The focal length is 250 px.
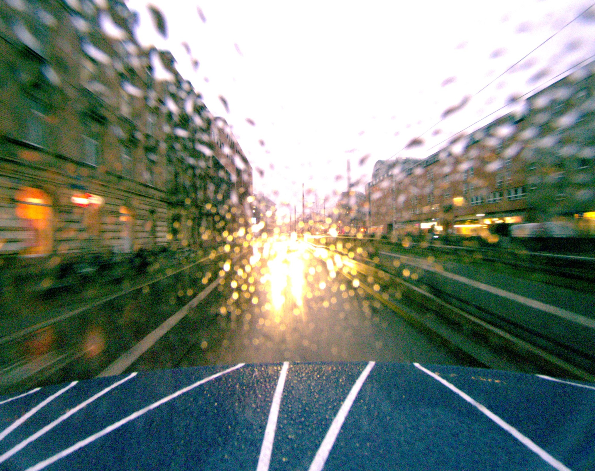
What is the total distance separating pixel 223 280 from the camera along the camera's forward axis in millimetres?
9517

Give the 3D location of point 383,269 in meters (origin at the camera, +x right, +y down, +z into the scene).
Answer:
(2.30, 0.92, 6.94)

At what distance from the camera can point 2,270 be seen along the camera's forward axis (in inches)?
345

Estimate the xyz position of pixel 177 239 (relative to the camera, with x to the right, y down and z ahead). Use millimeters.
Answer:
(-11525, 380, 23768)

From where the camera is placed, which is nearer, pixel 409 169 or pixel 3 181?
pixel 3 181

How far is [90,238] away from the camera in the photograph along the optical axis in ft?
44.1

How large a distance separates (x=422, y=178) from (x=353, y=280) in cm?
6676

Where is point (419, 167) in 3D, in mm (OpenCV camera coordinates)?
(31416, -17587, 67059)

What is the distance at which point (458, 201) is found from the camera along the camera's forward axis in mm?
52353

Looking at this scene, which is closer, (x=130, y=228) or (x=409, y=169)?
(x=130, y=228)

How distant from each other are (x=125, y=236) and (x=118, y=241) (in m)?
1.54

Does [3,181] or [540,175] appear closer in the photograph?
[3,181]

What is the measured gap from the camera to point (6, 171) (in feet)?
29.5

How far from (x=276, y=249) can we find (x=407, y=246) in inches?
542

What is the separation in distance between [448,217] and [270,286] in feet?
196

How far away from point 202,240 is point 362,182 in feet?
76.2

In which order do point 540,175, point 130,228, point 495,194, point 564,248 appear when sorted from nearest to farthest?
point 564,248, point 130,228, point 540,175, point 495,194

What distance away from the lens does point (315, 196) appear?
26362 millimetres

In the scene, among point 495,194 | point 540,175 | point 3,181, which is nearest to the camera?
point 3,181

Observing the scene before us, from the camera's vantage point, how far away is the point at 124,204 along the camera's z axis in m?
15.6

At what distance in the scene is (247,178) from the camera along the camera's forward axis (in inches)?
2659

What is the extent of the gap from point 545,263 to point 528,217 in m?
35.0

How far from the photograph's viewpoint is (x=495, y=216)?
42227 mm
